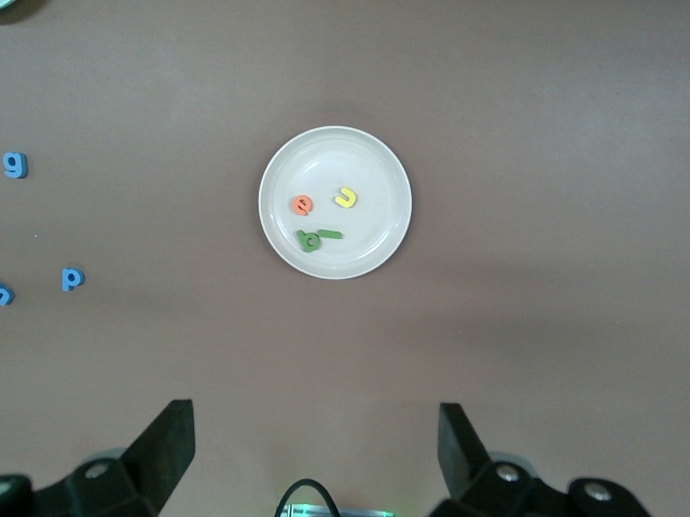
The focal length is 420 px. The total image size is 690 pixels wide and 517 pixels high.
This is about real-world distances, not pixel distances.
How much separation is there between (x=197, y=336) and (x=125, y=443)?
0.738 feet

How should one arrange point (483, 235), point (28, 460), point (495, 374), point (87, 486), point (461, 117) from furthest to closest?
1. point (28, 460)
2. point (495, 374)
3. point (483, 235)
4. point (461, 117)
5. point (87, 486)

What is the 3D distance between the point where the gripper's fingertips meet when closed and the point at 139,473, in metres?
0.069

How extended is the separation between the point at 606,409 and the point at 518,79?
1.642 feet

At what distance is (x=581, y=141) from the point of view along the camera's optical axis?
542 mm

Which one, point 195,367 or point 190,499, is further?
point 190,499

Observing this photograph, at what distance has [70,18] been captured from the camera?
20.22 inches

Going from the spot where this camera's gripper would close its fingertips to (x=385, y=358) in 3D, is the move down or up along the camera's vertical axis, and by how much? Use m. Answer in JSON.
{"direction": "down", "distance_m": 0.084}

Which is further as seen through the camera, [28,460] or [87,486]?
[28,460]

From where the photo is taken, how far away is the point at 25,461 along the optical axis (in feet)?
2.177

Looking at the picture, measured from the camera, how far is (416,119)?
53.7cm

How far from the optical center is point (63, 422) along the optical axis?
64.7cm

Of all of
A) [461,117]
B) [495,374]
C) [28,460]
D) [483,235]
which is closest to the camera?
[461,117]

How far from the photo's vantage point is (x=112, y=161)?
55.3cm

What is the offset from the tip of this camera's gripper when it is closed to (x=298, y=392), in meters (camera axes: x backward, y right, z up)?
(-0.465, -0.064, -0.140)

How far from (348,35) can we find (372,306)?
1.171 feet

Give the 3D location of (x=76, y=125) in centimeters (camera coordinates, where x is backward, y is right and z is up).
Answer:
(-54.2, -35.7, 17.7)

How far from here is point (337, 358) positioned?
0.615 metres

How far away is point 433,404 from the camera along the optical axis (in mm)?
629

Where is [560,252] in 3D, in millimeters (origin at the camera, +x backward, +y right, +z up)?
(-575, 294, 11)

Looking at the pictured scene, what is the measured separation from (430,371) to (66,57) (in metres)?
0.645

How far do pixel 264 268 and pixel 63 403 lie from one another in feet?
1.278

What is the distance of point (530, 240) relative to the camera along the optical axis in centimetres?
57.2

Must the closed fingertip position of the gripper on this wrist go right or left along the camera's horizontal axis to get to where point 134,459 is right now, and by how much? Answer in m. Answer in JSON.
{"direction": "left", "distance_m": 0.048}

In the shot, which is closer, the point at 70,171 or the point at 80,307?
the point at 70,171

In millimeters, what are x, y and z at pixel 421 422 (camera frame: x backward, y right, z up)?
(-636, 112, -249)

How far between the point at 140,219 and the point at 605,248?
2.109 ft
